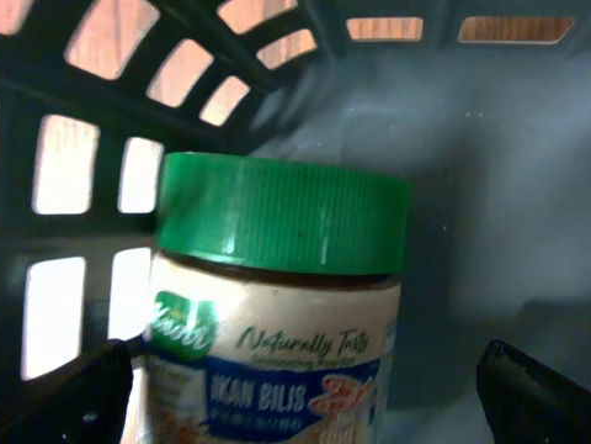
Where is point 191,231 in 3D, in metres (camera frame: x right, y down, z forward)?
(-0.022, 0.002, 0.086)

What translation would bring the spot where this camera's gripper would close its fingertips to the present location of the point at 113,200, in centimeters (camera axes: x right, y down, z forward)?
(-4.4, -3.9, 0.1)

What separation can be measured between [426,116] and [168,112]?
8.1cm

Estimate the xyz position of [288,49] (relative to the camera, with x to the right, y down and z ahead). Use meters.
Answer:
(-0.002, -0.052, 0.120)

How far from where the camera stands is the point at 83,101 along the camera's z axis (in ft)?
0.272

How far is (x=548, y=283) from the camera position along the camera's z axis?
12.5cm

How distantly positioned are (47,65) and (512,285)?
5.39 inches

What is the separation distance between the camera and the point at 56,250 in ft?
0.277

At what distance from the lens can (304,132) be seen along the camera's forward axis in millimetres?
141

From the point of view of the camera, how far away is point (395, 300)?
0.097 metres

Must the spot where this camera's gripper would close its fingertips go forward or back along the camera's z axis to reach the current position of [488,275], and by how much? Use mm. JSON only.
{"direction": "forward", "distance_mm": 34}

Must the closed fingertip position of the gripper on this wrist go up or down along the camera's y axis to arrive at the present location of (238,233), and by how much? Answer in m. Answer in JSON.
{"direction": "up", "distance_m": 0.031}

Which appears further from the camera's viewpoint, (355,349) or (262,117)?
(262,117)

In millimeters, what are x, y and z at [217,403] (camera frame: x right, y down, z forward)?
(-16, 37, 82)

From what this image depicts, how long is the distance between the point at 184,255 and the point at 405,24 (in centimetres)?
8.4

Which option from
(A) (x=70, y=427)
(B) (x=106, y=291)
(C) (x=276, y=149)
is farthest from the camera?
(C) (x=276, y=149)

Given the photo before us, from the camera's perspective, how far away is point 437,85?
0.127 meters

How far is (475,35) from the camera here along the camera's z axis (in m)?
0.109

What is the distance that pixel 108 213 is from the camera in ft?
0.314

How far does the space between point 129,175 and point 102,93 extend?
0.021 metres

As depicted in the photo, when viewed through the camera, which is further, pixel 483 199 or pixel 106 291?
pixel 483 199

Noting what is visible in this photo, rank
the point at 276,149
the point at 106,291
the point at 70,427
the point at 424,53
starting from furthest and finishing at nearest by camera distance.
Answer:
the point at 276,149 > the point at 424,53 > the point at 106,291 > the point at 70,427

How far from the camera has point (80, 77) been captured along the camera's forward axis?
0.080 meters

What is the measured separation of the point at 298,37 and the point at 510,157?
0.076 meters

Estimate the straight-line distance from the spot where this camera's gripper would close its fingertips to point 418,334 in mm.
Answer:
58

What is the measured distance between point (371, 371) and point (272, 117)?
0.090 metres

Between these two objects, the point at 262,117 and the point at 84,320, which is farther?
the point at 262,117
